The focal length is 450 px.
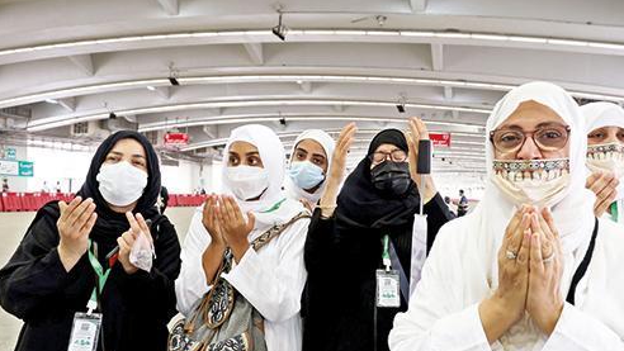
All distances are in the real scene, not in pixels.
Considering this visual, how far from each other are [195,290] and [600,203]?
62.1 inches

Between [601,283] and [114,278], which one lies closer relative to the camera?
[601,283]

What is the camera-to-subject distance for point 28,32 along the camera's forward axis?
9959 millimetres

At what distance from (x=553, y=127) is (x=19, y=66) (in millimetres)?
17060

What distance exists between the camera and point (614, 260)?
39.3 inches

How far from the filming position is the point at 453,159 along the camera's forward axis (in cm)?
3177

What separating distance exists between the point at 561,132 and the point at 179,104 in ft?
54.8

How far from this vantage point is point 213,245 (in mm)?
1837

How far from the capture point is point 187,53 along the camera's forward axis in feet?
40.9

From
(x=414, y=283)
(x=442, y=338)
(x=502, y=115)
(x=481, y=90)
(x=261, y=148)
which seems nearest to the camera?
(x=442, y=338)

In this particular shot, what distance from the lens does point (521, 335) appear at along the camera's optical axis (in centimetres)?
101

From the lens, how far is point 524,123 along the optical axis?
112 centimetres

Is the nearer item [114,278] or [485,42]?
[114,278]

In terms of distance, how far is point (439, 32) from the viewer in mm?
8765

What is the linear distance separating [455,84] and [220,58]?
633 centimetres

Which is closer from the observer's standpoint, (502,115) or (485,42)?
(502,115)

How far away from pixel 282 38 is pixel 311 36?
2.31 feet

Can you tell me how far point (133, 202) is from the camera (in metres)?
1.88

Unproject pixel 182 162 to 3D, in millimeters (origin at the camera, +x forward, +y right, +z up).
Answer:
(36289, -10091, 924)

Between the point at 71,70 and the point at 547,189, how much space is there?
15056mm

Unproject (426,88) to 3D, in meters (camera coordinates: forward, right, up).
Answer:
(14.74, 3.84, 2.88)

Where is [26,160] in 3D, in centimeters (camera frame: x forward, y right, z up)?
(2489, -1488, 73)

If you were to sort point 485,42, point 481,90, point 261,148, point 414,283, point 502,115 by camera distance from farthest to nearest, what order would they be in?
point 481,90, point 485,42, point 261,148, point 414,283, point 502,115
